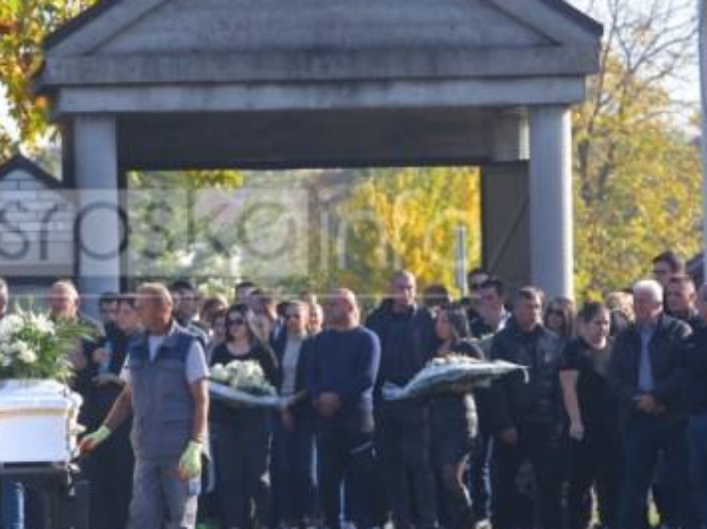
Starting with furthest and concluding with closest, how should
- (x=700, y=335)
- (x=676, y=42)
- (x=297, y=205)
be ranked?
(x=676, y=42)
(x=297, y=205)
(x=700, y=335)

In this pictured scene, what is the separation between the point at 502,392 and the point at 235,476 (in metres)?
2.11

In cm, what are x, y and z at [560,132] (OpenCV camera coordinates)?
(190, -122, 2604)

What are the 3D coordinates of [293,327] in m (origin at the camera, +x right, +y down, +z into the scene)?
(-0.46, 0.49, 21.85)

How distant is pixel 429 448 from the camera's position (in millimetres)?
20917

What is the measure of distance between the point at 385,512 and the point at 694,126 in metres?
52.5

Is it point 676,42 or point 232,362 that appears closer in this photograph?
point 232,362

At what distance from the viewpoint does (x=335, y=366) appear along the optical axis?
21.1 meters

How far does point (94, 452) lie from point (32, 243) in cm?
503

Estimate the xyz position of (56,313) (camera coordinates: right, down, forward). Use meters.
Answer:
(-2.02, 0.33, 19.17)

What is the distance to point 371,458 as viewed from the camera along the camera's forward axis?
21307 millimetres

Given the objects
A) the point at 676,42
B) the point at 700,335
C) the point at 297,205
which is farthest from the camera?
the point at 676,42

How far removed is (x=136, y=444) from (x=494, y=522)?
4760 millimetres

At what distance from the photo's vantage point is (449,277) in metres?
67.4

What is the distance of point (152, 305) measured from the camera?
16906 mm

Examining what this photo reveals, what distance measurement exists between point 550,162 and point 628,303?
13.2 feet

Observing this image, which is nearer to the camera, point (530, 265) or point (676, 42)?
point (530, 265)

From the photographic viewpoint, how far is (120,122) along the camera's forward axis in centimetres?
2812

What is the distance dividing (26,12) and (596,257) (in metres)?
37.8

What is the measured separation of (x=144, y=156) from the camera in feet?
94.2

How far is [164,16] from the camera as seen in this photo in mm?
25334

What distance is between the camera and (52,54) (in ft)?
82.5

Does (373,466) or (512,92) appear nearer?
(373,466)
